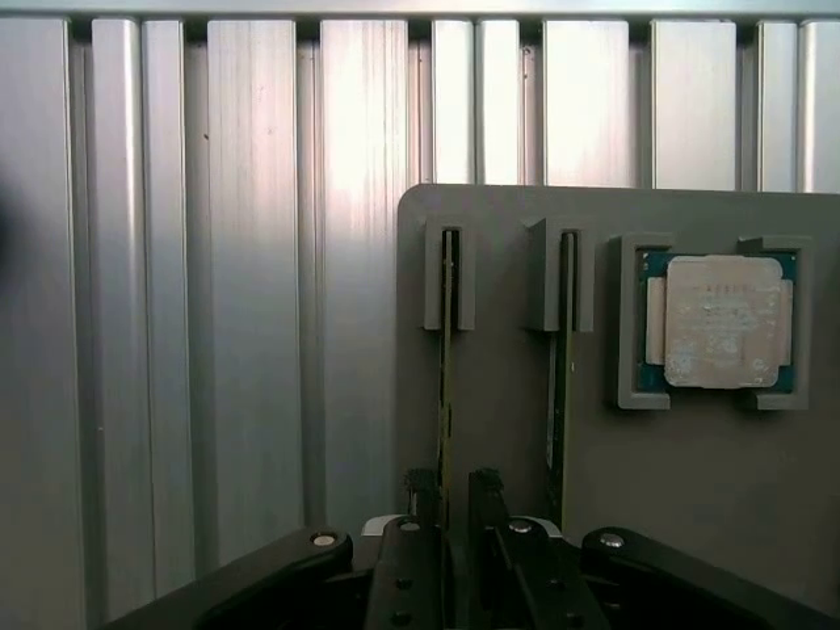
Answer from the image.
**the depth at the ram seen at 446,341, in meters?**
Roughly 0.157 m from the viewpoint.

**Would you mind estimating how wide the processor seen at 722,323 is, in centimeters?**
The processor seen at 722,323: about 4.9 cm.

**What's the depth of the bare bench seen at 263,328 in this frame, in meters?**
Around 0.184 m.

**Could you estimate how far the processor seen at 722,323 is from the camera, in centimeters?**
The processor seen at 722,323 sits about 16.6 cm away.

